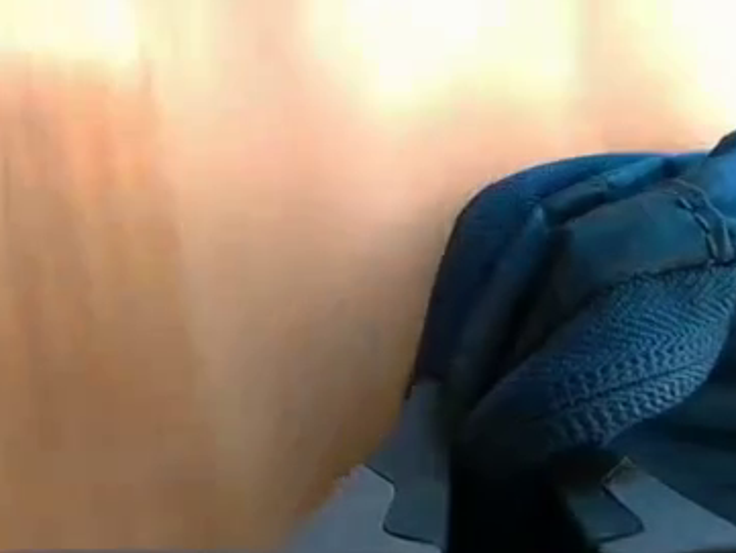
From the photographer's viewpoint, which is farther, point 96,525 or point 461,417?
point 96,525

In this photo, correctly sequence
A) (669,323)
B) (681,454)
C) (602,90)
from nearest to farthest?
(669,323), (681,454), (602,90)

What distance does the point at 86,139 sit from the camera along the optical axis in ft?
0.401

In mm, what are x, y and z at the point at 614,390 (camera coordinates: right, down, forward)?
(30, 14, 78)

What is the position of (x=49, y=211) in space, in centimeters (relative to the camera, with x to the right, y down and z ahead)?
(-5.6, -1.1, 12.1)

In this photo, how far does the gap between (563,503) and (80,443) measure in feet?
0.305

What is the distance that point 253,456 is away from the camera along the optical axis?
0.427ft

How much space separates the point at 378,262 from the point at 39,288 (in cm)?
6.2

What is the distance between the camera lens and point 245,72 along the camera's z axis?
12.8cm

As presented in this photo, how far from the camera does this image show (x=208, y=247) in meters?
0.127

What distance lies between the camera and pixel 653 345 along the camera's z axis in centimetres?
8.1

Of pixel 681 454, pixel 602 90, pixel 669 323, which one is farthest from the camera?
pixel 602 90

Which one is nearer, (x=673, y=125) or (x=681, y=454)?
(x=681, y=454)

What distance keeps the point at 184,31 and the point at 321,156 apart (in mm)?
33

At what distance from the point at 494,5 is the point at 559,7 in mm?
16

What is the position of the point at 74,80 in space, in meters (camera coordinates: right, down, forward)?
(-0.052, -0.035, 0.122)

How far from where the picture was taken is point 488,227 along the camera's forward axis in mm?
113

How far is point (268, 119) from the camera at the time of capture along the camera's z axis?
5.09 inches

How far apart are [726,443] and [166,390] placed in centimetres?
10.4

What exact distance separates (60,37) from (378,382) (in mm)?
86

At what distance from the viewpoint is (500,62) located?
0.142 meters

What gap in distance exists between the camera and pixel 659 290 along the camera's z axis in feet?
0.279

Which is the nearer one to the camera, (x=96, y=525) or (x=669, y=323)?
(x=669, y=323)
